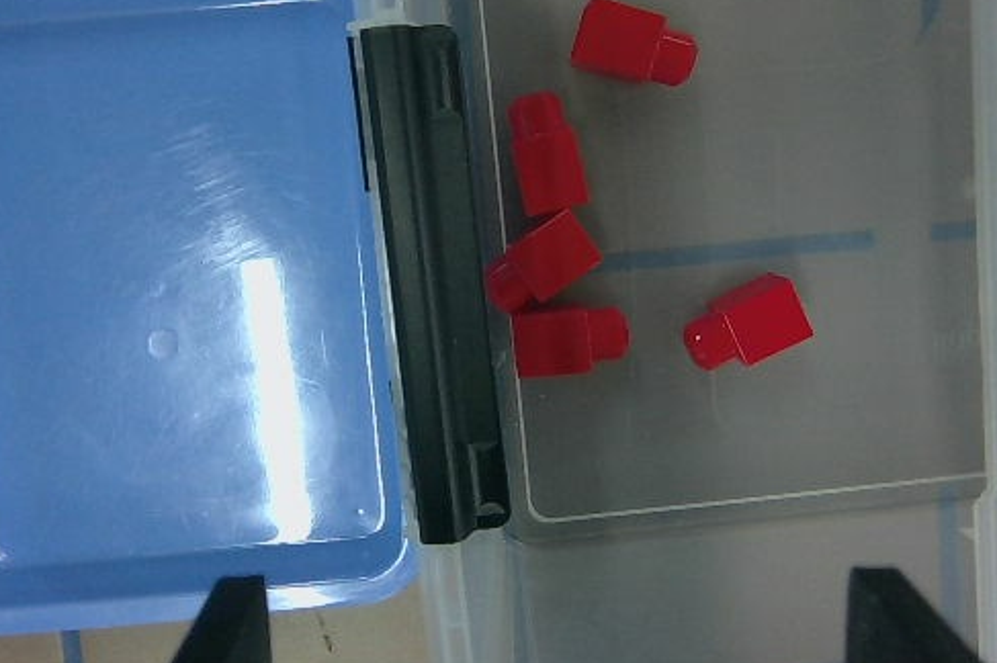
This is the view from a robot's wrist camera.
**distance from camera to the red block at 752,320 (mm)?**
468 mm

**is the red block at 752,320 thinner than 20 mm across
Reply YES or NO.**
NO

**I need the length of the red block at 752,320. (in mm)**
59 mm

